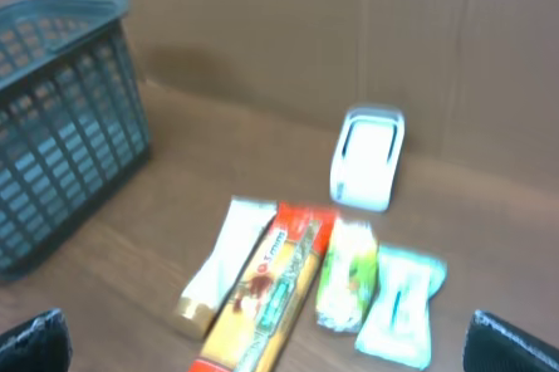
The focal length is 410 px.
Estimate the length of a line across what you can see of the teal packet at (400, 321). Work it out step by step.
Actual size ≈ 13.2 cm
Edge pixels: (391, 360), (418, 253)
Size in pixels = sqrt((418 - 391)^2 + (360 - 253)^2) = 110 px
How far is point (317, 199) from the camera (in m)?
0.628
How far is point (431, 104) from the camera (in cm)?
63.2
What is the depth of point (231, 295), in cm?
49.7
